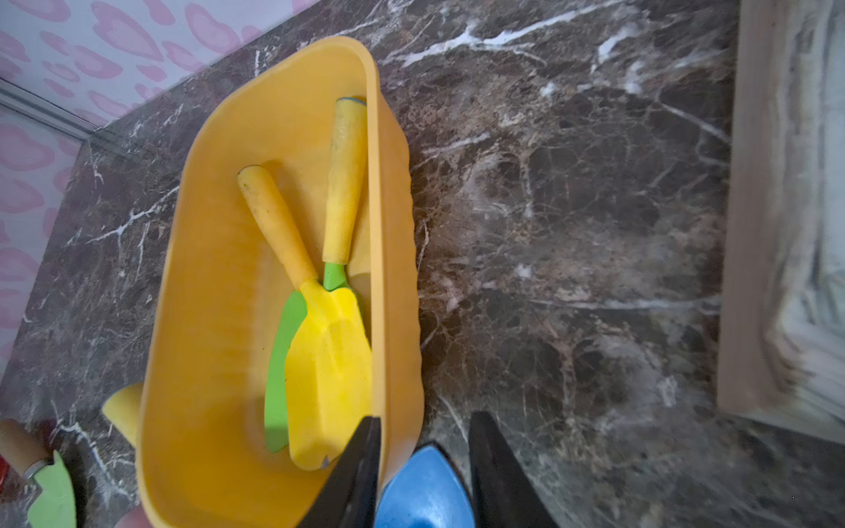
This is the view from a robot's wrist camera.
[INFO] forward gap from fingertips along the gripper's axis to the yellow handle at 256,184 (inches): 6.1
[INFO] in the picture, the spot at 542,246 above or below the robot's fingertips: above
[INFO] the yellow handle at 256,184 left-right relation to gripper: left
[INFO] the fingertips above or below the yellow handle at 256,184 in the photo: below
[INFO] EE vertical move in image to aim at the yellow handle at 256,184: up
